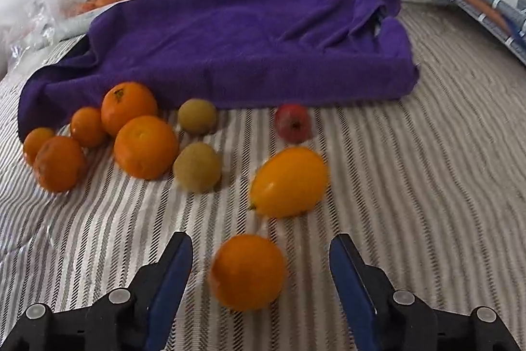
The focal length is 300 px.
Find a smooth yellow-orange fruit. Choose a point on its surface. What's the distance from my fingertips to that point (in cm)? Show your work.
Where the fingertips would meet: pixel (262, 244), depth ~ 12.9 cm
Smooth yellow-orange fruit: pixel (247, 275), depth ~ 10.8 cm
Forward = object depth - fingertip depth = 10.8 - 12.9 = -2.1 cm
Right of the fingertips ~ -0.6 cm
Down from the fingertips ~ 0.7 cm
Straight-line distance = sqrt(forward**2 + right**2 + down**2) = sqrt((-2.1)**2 + (-0.6)**2 + 0.7**2) = 2.3 cm
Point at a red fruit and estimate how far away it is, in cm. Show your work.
Location: (292, 119)
Opposite edges: (274, 124), (311, 124)
Apparent size = 311 - 274 = 37 px
Physical size ~ 2.2 cm
Distance = focal length * physical size / apparent size = 300 * 2.2 / 37 = 17.8 cm
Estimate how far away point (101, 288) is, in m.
0.13
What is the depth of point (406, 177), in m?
0.16
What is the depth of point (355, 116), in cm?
19.3
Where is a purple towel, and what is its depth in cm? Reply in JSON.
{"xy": [252, 42], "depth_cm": 26.3}
